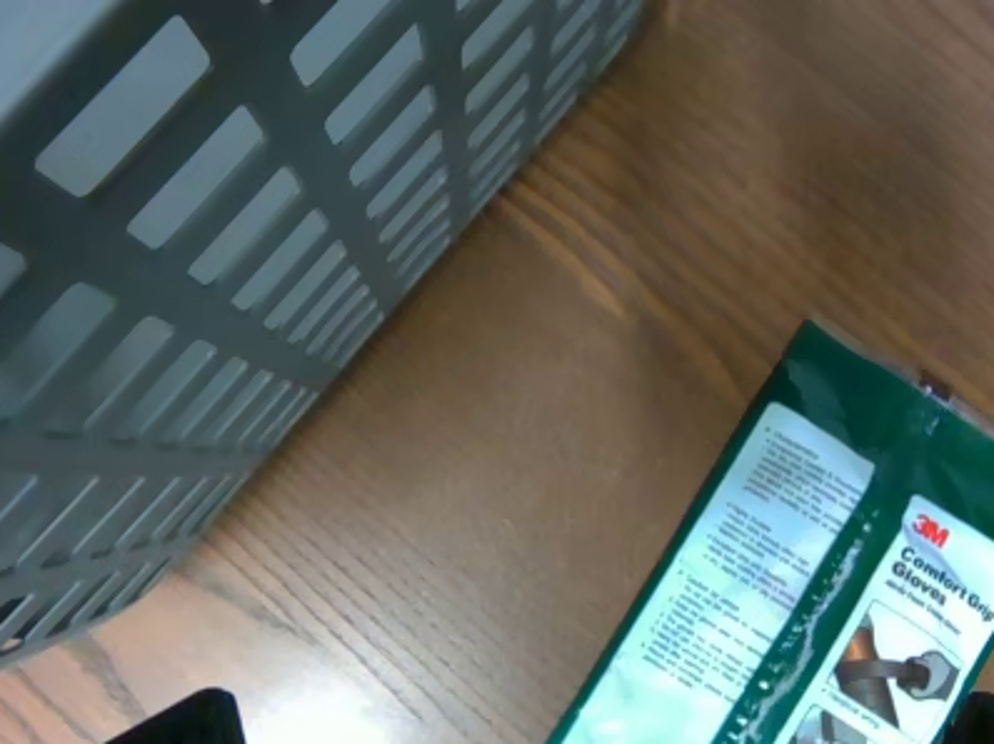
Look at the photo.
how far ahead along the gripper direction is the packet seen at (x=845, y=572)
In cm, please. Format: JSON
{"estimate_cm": 20.2}
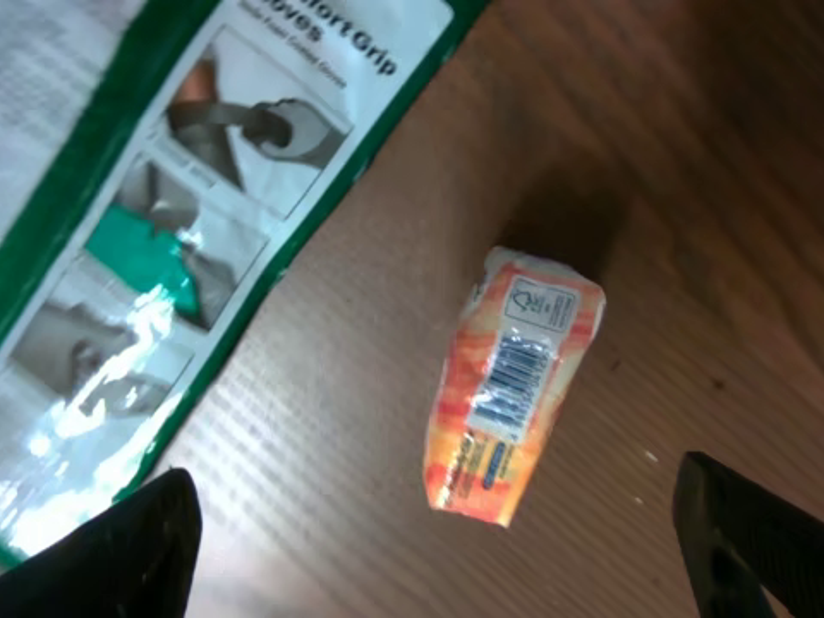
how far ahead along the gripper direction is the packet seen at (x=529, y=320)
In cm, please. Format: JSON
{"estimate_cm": 6.0}
